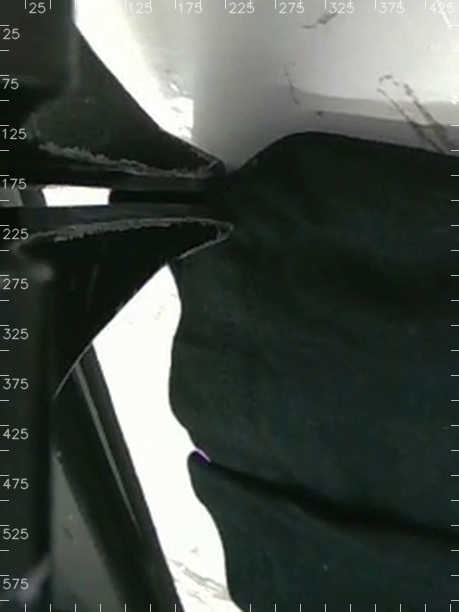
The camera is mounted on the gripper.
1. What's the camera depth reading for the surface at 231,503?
22.4 centimeters, roughly.
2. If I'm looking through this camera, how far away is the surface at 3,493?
3.4 centimeters, roughly.
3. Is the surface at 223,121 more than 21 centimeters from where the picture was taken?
Nope.
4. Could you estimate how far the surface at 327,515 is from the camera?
Around 20.1 centimeters.
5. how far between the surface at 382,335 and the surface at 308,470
I'd say 5.9 centimeters.
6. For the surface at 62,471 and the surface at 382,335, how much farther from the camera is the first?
Roughly 15.1 centimeters.
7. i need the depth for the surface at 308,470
It's 19.6 centimeters away.
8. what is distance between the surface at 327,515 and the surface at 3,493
I get 17.5 centimeters.
